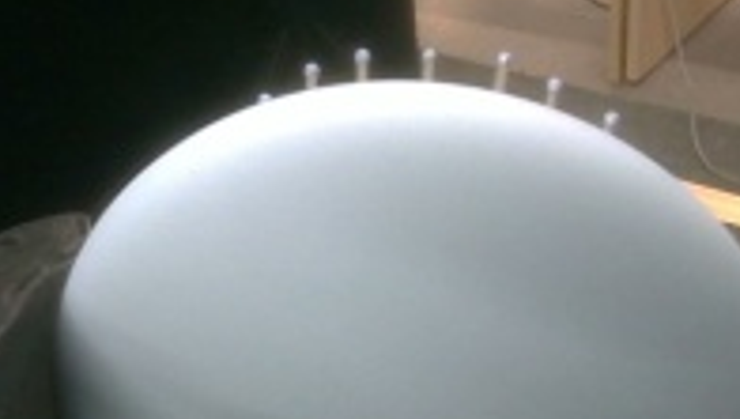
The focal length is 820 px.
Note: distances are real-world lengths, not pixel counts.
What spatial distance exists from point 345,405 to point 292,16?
4.966 ft

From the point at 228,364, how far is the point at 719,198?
0.47 metres

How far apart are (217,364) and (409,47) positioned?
4.956ft

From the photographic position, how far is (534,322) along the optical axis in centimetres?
7.5

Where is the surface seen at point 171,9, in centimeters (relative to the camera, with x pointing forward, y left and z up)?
(139.1, 34.3, 34.5)

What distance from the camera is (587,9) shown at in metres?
2.23

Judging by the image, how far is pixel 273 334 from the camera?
0.07 meters

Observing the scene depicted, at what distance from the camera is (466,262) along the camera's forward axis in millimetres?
76

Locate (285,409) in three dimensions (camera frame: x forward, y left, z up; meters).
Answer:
(0.074, 0.008, -0.018)

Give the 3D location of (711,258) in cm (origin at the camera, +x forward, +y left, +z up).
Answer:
(8.0, -3.2, -0.5)

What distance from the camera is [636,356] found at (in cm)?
7.5

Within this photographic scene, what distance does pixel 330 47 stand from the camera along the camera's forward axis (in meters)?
1.55

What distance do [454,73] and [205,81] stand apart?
78.7 centimetres

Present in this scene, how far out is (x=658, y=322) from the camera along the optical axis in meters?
0.08

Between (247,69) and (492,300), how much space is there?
1550mm

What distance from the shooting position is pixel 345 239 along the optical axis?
7.6 centimetres

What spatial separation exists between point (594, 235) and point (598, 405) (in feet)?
0.05

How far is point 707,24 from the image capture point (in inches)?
81.62
